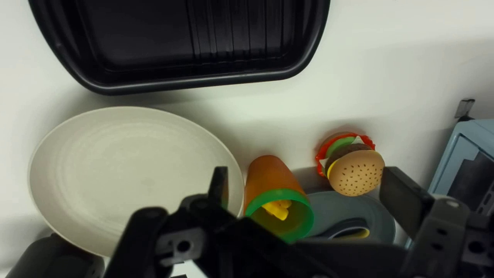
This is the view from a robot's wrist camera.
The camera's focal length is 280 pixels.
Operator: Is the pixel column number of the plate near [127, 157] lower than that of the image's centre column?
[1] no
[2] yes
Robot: 2
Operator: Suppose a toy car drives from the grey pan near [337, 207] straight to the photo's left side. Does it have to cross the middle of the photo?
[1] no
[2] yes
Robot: 2
